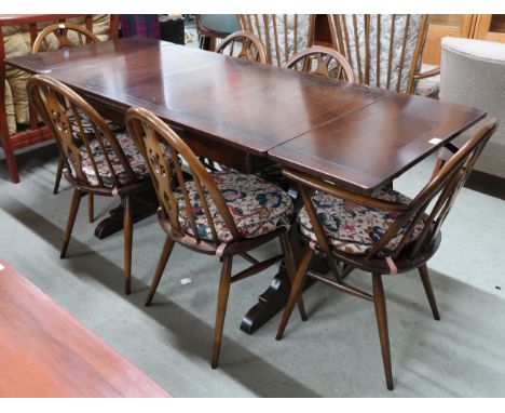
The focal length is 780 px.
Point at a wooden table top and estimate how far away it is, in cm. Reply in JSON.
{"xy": [264, 108], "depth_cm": 287.6}
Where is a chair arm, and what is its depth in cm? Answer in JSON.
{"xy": [342, 191], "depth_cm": 244.1}
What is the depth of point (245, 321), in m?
2.996
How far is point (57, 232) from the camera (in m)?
3.669
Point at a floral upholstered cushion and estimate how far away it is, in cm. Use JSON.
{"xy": [355, 223], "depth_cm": 272.1}
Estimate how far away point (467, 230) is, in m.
3.653
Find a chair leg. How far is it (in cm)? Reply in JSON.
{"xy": [382, 327], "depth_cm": 268.4}
